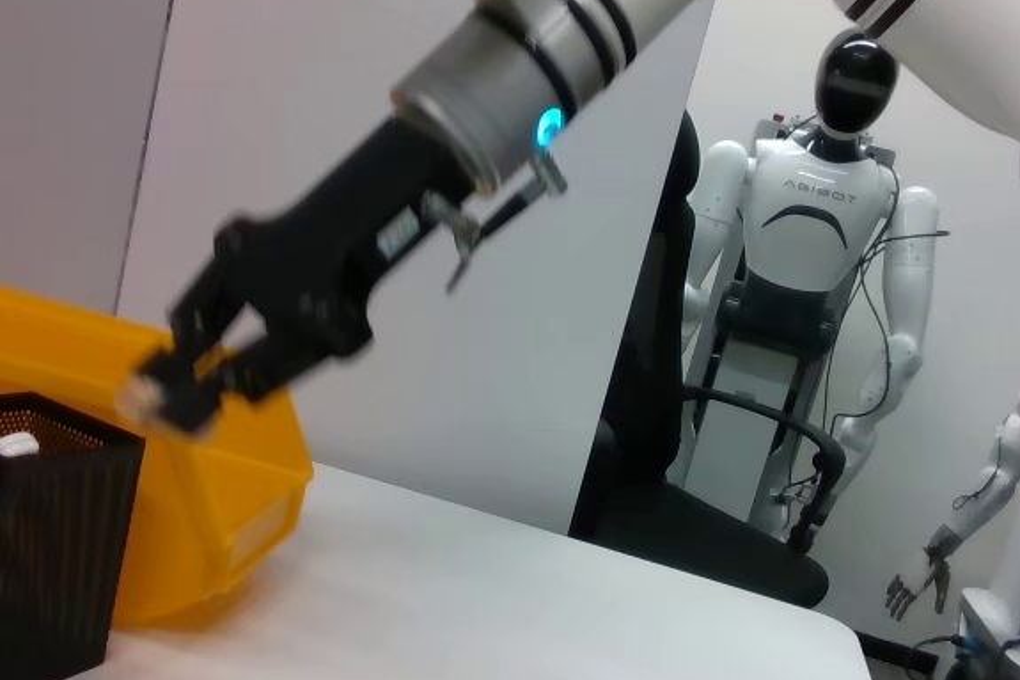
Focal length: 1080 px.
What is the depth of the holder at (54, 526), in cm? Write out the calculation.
True size ≈ 11.8 cm
Edges: (71, 409), (71, 675)
Size in pixels = 675 - 409 = 266 px
Depth = focal length × true size / size in pixels = 1080 × 11.8 / 266 = 47.9 cm
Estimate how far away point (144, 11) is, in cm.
83.2
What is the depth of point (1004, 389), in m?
2.775
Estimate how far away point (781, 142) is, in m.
2.380
